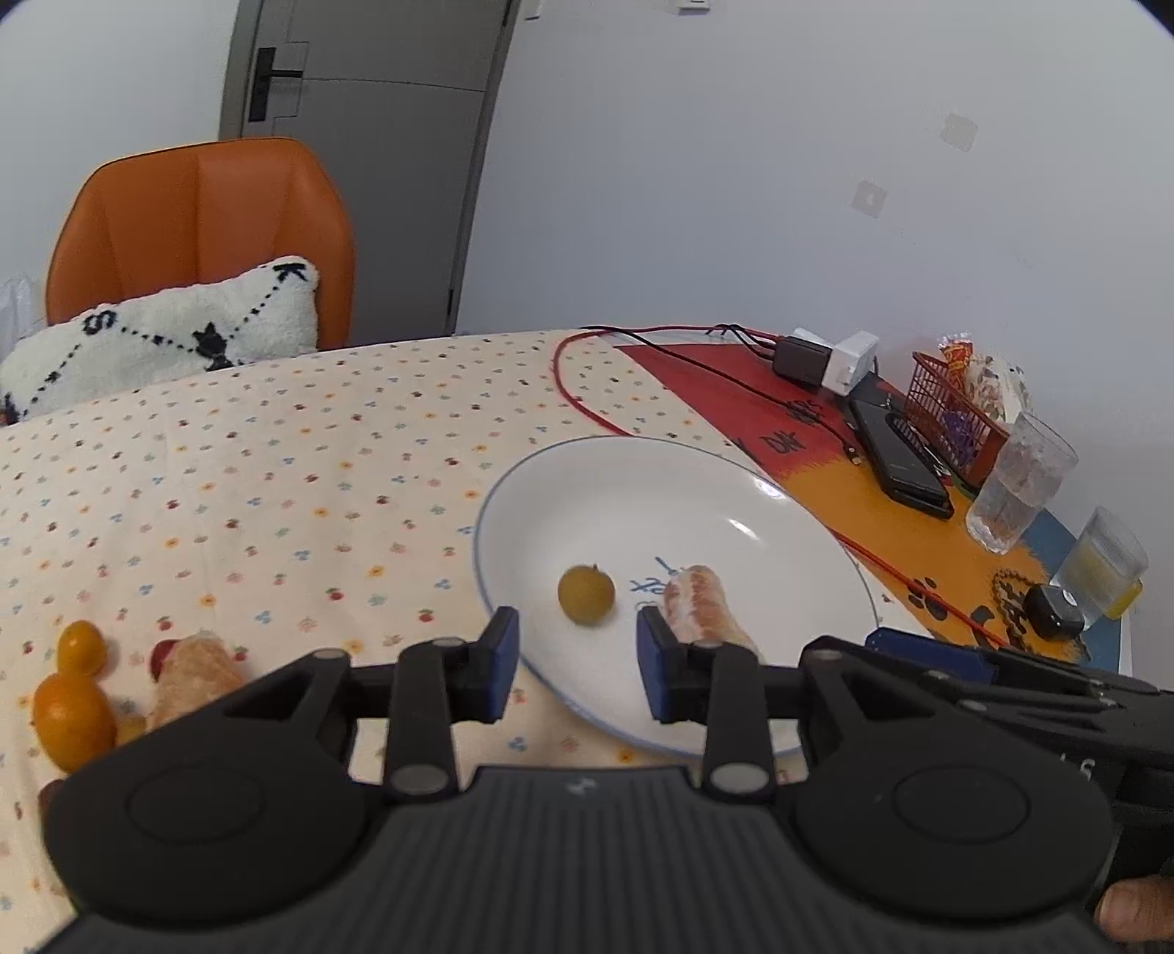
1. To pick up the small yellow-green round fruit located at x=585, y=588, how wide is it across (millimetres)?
27 mm.
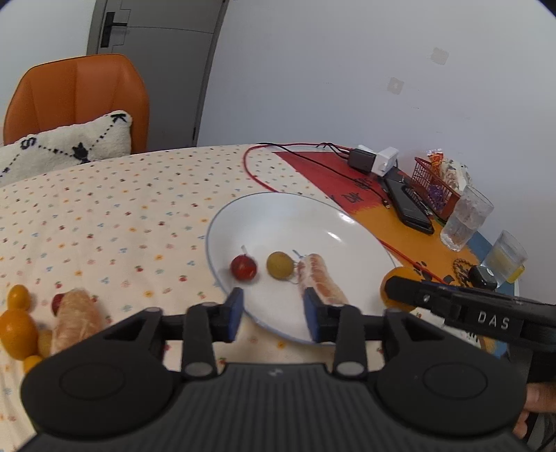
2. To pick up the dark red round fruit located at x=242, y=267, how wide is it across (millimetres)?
24 mm.
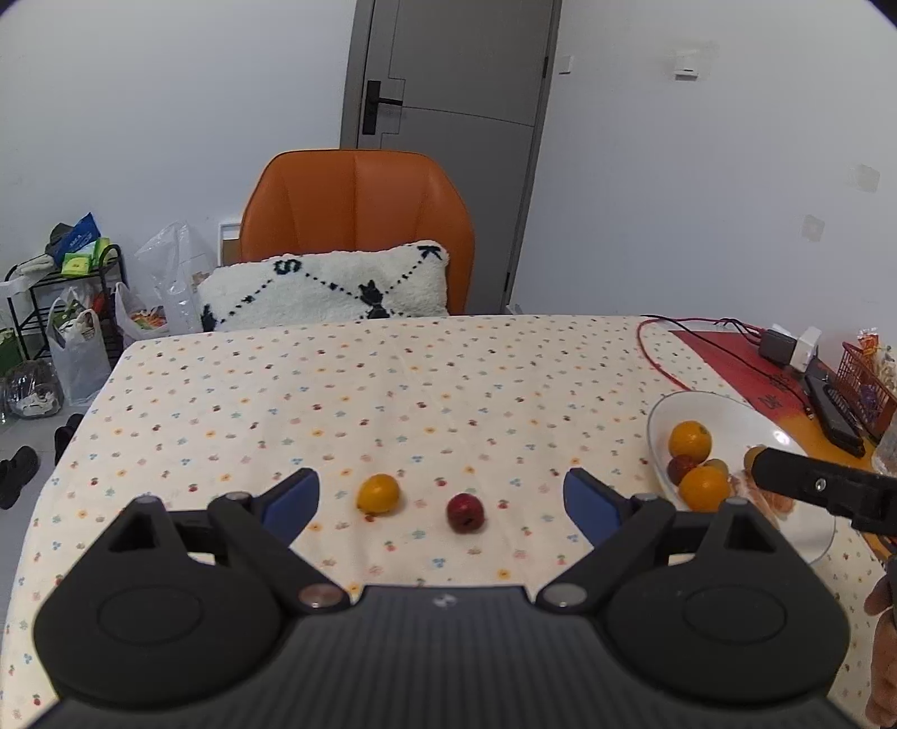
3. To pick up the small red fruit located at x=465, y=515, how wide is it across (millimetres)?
23 mm.
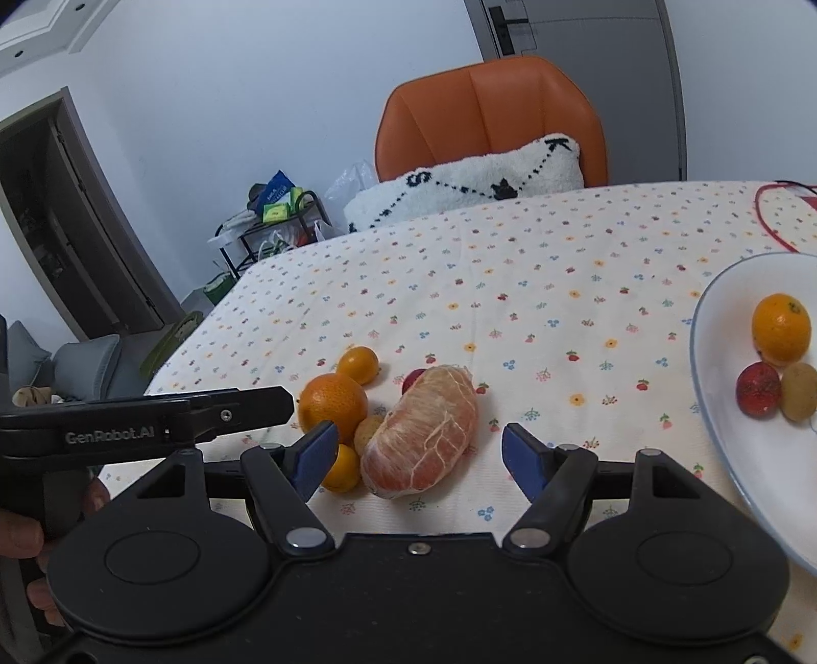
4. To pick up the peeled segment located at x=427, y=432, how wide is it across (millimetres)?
38 mm.
